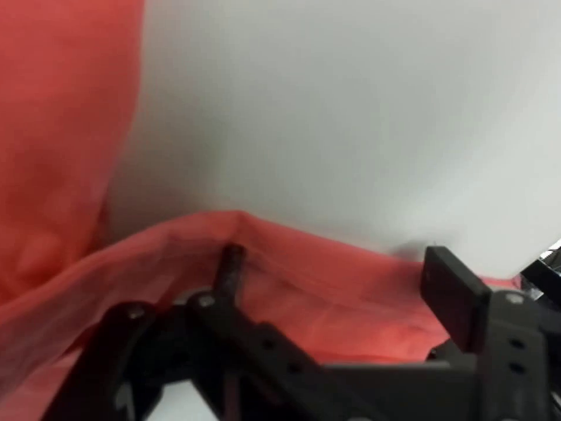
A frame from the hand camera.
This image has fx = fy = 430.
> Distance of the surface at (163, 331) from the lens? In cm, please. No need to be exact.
The surface at (163, 331) sits about 11 centimetres away.
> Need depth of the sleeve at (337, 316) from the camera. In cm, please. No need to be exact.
16 centimetres, roughly.
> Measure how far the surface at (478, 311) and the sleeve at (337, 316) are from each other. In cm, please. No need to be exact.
approx 5 centimetres
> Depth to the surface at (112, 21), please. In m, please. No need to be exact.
Close to 0.10 metres.
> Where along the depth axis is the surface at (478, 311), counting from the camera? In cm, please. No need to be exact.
Roughly 13 centimetres from the viewpoint.
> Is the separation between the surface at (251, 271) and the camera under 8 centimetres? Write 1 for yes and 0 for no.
0
